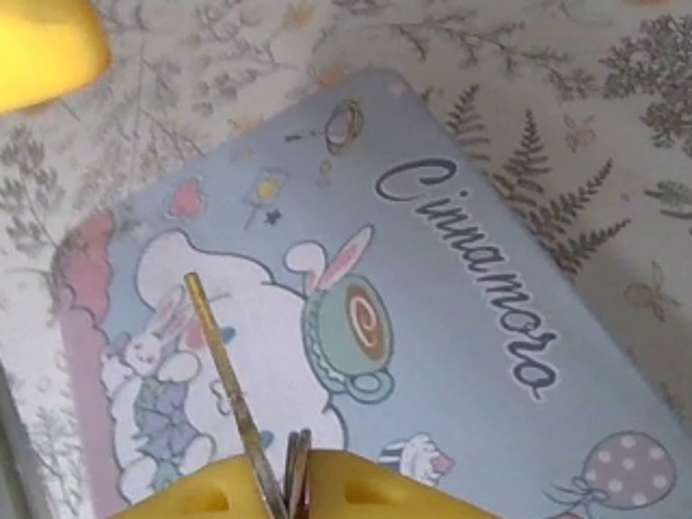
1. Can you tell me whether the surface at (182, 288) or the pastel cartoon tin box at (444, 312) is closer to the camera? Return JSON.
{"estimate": "pastel cartoon tin box at (444, 312)"}
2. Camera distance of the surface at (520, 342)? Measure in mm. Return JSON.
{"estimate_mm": 198}
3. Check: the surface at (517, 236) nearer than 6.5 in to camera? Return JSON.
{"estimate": false}
